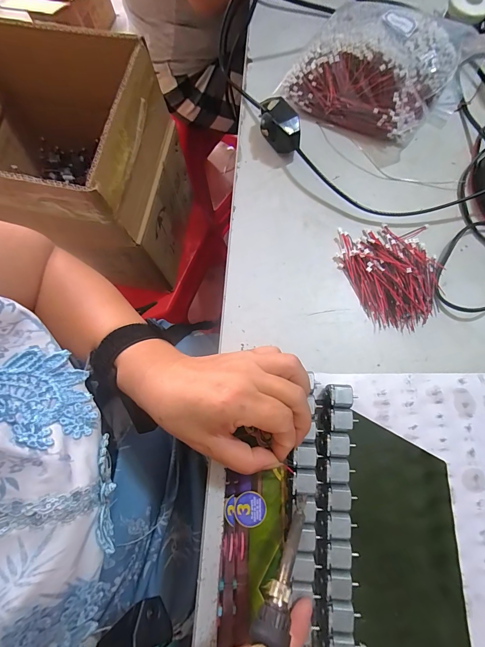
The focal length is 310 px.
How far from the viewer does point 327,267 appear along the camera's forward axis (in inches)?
11.91

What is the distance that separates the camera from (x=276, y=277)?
0.985 ft

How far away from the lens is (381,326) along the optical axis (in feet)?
0.925

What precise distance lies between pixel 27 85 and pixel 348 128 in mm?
492

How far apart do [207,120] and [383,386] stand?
658 millimetres

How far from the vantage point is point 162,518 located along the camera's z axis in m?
0.358

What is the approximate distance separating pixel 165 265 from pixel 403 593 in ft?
1.766

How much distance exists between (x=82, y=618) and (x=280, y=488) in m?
0.147

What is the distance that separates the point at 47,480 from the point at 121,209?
32.9cm

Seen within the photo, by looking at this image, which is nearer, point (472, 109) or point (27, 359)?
point (27, 359)

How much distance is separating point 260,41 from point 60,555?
0.524 metres

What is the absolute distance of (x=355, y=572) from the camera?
22.3 centimetres

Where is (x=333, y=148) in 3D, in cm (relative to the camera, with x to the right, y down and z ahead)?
(10.1, -19.1, 34.0)

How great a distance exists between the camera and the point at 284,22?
385 mm

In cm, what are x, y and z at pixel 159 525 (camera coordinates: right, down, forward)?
(-9.7, 23.9, 35.9)

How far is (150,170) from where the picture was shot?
459mm

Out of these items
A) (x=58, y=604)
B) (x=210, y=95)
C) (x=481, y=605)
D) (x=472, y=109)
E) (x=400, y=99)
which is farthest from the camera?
(x=210, y=95)

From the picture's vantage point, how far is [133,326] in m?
0.265

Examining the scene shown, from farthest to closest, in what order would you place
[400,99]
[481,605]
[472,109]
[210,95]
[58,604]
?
[210,95], [472,109], [400,99], [481,605], [58,604]

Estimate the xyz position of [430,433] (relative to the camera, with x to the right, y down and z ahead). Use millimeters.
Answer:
(163, 95, 252)

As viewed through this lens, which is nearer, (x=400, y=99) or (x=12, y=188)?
(x=400, y=99)

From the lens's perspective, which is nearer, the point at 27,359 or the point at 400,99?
the point at 27,359

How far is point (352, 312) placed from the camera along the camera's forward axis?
0.944ft
